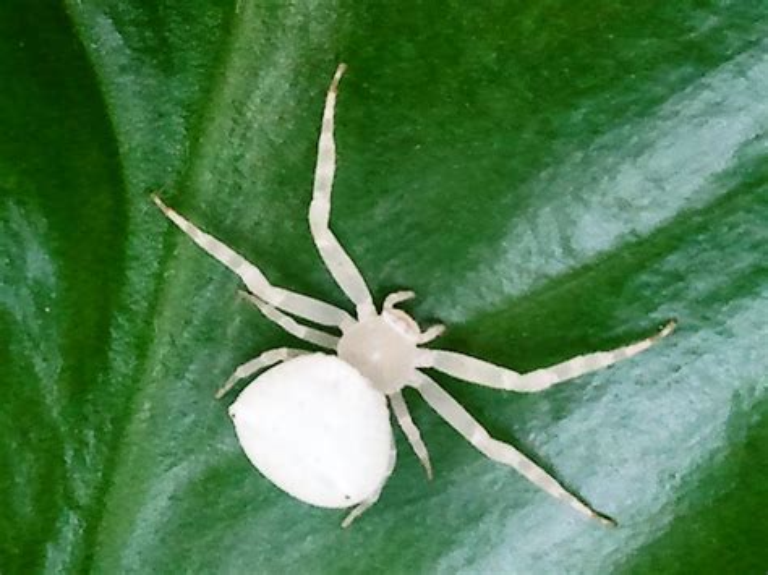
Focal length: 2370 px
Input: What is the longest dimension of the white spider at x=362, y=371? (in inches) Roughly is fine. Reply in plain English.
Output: Probably 1 in.
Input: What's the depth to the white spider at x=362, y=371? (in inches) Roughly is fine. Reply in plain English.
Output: Maybe 4 in.
